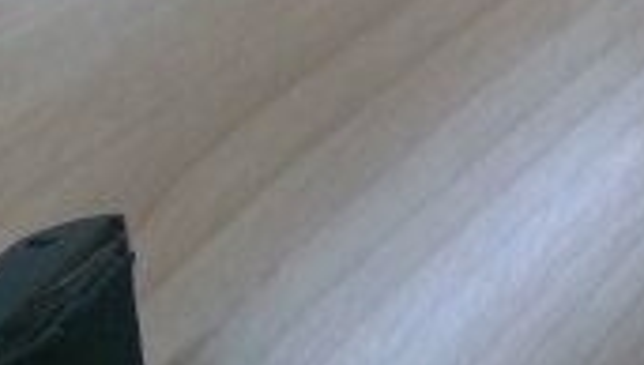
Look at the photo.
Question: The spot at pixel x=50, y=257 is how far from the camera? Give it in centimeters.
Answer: 9.0 centimeters

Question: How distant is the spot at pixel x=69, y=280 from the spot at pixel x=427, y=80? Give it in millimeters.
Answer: 72 millimeters

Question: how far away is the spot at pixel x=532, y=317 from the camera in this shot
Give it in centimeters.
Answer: 11.5 centimeters

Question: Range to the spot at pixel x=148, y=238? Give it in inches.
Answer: 5.0 inches

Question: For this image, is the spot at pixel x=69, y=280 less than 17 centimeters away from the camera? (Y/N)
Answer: Y

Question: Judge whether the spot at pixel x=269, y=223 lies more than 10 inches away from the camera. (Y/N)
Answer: N

